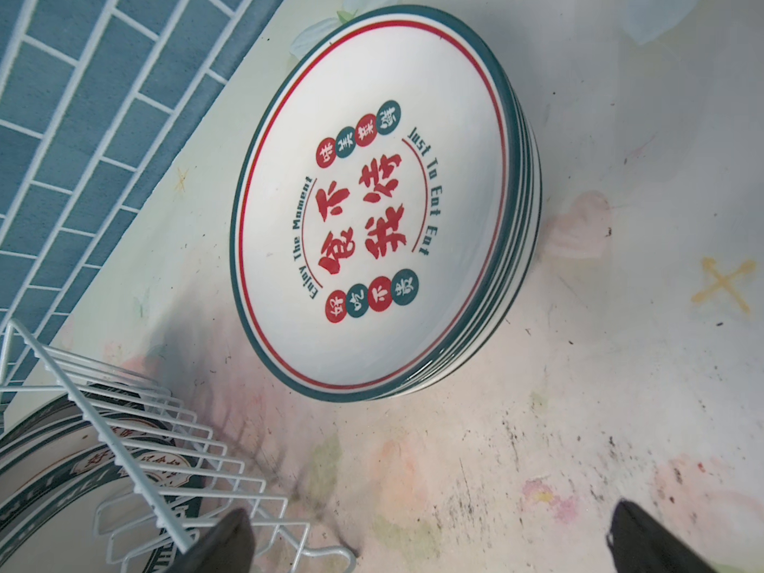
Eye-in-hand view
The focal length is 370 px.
Query: Tell me if the dish rack at x=182, y=452 is further right than the fingers. Return a boolean.
Result: False
Query: Tell me if the yellow cross at x=745, y=269 is further right than the fingers. Return a boolean.
Result: True
Query: What's the camera's distance to the dish rack at x=182, y=452? (Unit: m) Round it.
Result: Estimated at 0.29 m.
Query: I need the approach-axis distance from the fingertips to the yellow cross at x=745, y=269. (Unit: m) Round it.
Result: Approximately 0.08 m.
